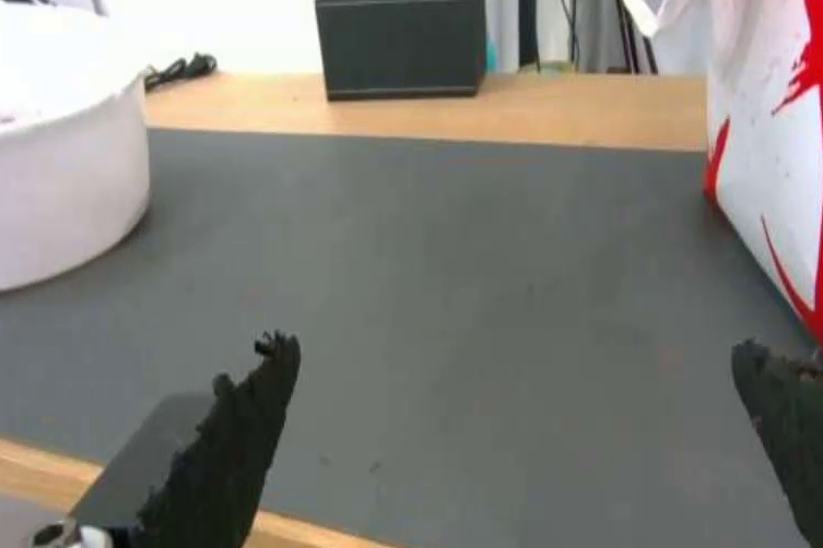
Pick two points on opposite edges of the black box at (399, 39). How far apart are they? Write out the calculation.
Real size ≈ 21.2 cm
Edges: (320, 43), (486, 36)
Size in the image = √((486 - 320)² + (43 - 36)²) = 166 px
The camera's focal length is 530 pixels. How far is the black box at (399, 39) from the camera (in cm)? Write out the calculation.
Depth = focal length × real size / size in the image = 530 × 21.2 / 166 = 67.7 cm
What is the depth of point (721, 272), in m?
0.35
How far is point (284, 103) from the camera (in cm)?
72.5
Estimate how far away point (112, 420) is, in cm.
28.6
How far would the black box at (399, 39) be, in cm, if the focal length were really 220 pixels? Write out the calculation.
Depth = focal length × real size / size in the image = 220 × 21.2 / 166 = 28.1 cm
